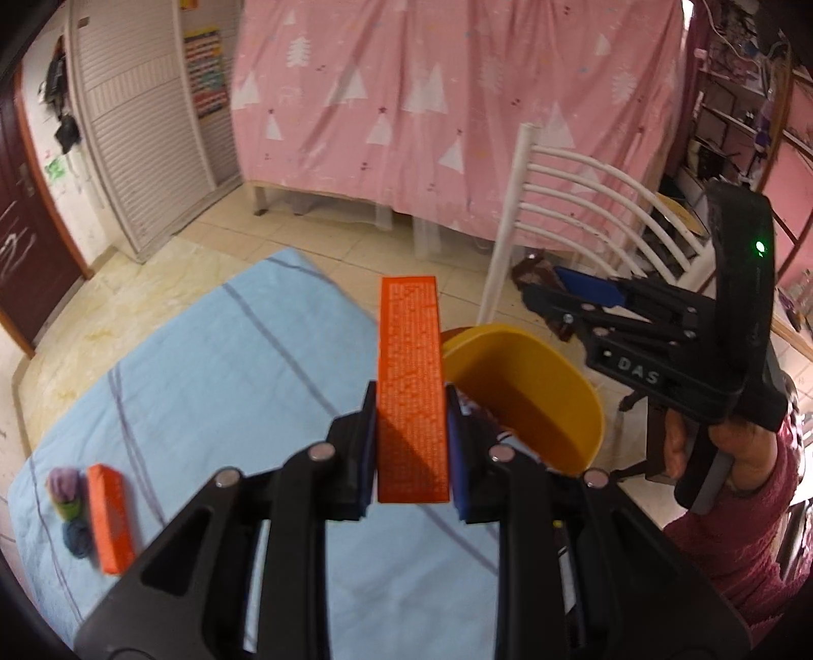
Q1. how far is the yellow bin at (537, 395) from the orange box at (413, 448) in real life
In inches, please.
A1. roughly 15.2 inches

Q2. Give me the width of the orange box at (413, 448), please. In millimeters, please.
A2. roughly 22 millimeters

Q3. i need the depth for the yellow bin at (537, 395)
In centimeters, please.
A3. roughly 42.8 centimeters

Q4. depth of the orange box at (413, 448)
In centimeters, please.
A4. roughly 9.5 centimeters

